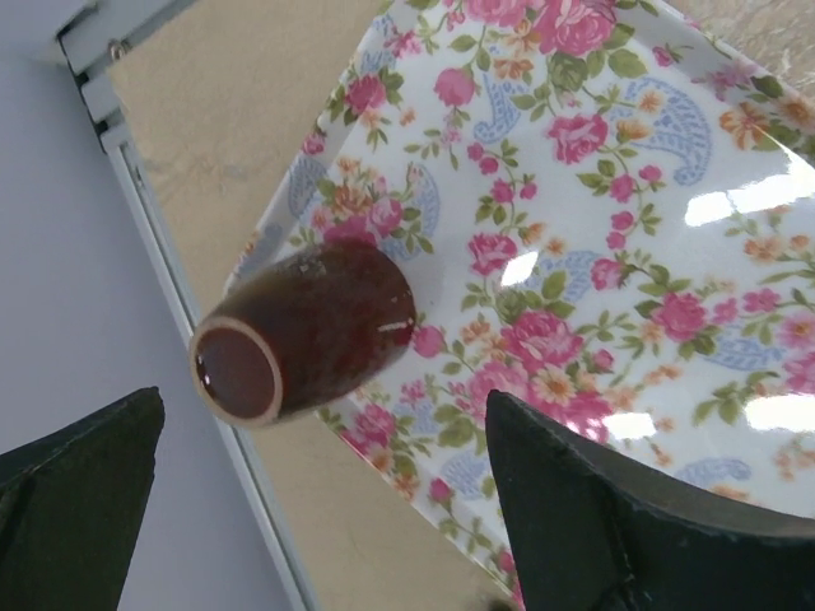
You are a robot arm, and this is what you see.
To get to the floral tray at (620, 206), must the brown cup move right or left in the picture?
A) left
B) right

B

If the brown cup were slid to the floral tray at (620, 206), which way would it move in the image, down or up?
A) up
B) down

A

Would a 70 mm advance along the gripper axis move the fingertips beyond the level of the brown cup?
A) No
B) Yes

B

